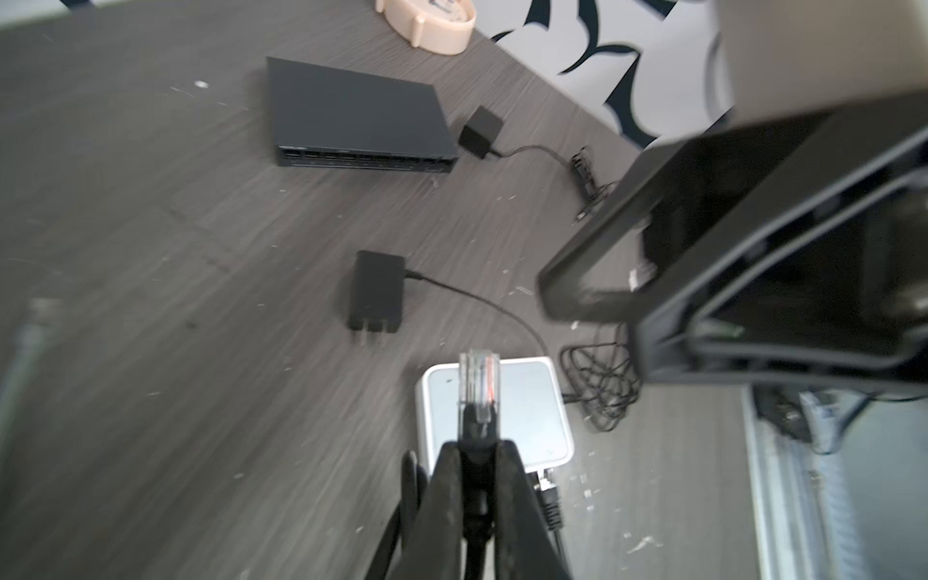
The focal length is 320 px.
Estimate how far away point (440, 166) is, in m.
0.333
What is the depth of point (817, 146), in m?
0.071
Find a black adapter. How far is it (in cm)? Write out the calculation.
Location: (375, 311)
Endpoints: (351, 289), (402, 294)
Size in pixels = sqrt((402 - 351)^2 + (294 - 289)^2) = 51 px
Actual size: about 3.5 cm
Depth = focal length * actual size / size in pixels = 320 * 3.5 / 51 = 22.0 cm
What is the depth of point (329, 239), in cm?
25.8
